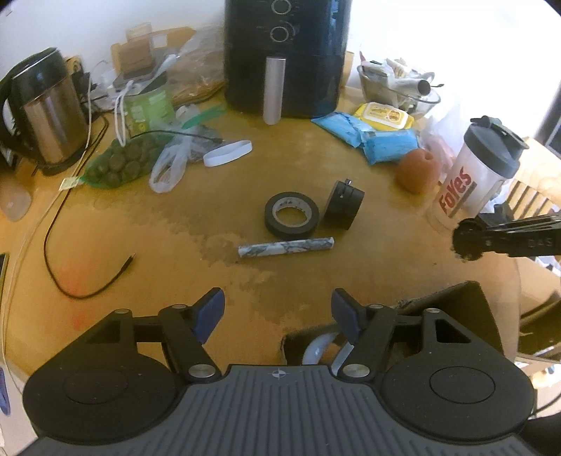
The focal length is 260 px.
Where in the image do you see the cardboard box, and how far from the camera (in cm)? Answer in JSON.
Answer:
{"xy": [470, 298], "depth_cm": 23.7}

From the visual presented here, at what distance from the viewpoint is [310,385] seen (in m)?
0.056

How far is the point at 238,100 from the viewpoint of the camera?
1.639ft

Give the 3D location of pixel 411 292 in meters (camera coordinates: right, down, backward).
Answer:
(0.175, 0.076, -0.306)

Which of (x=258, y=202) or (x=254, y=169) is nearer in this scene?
(x=258, y=202)

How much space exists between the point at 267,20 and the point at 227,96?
0.205 metres

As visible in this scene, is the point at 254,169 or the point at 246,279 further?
the point at 254,169

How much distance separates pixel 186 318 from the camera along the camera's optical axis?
0.313 ft

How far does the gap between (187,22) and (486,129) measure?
0.875 m

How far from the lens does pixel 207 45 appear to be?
20.07 inches

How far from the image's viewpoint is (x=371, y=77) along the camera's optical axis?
0.477m

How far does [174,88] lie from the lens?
0.538 metres

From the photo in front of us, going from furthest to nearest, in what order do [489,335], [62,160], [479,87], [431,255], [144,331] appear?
[479,87]
[62,160]
[431,255]
[489,335]
[144,331]

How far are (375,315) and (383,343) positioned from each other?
0.023 m

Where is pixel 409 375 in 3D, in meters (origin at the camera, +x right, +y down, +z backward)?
(0.034, 0.037, -0.055)

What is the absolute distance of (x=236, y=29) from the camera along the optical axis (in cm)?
36.8

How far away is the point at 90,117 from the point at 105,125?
0.053 m

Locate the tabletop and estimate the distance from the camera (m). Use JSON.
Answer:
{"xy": [158, 246], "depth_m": 0.324}

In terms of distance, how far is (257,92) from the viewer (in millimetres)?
464
